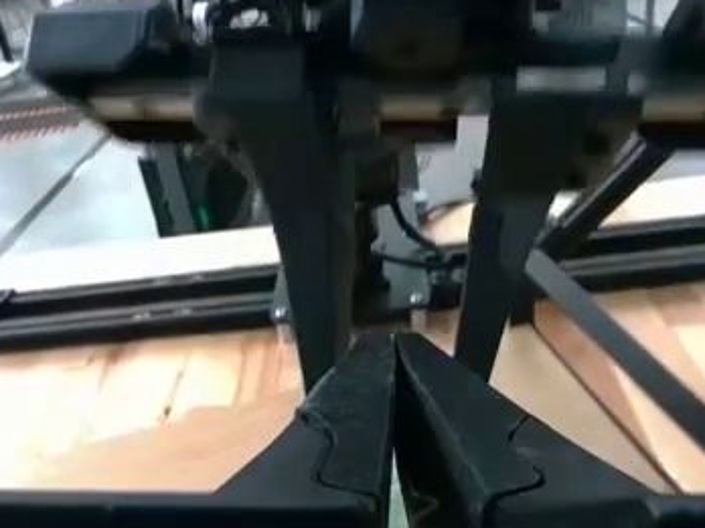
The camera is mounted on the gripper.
Prompt: Does the point at (493, 199) lie beyond 0.34 m of the camera?
[A] No [B] Yes
Response: A

Prompt: Looking at this photo, is the point at (343, 9) or the point at (19, 130) farther from where the picture was taken?
[A] the point at (19, 130) [B] the point at (343, 9)
Response: A

Prompt: Depth reading at the point at (703, 98)?
[A] 0.149 m [B] 0.294 m
Response: A

Prompt: how about the point at (19, 389), is it farther than 0.3 m from the camera
[A] Yes [B] No
Response: A

Prompt: Range to the point at (629, 166)?
[A] 0.805 m [B] 0.265 m [C] 0.462 m
Response: C

Prompt: What's the range from the camera to the point at (406, 346)?
[A] 0.145 m [B] 0.216 m [C] 0.097 m [D] 0.065 m
Response: C

